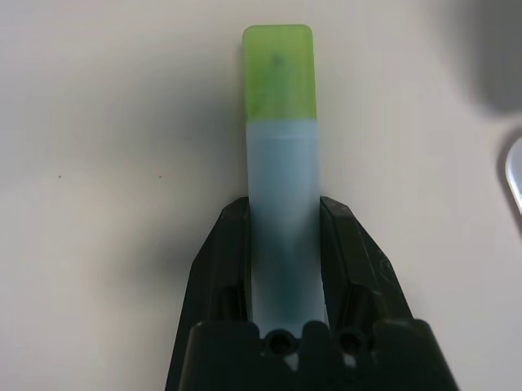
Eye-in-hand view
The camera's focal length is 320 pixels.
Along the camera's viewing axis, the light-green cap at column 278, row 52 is 10.6 cm out.
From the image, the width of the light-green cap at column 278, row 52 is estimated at 2.3 cm.
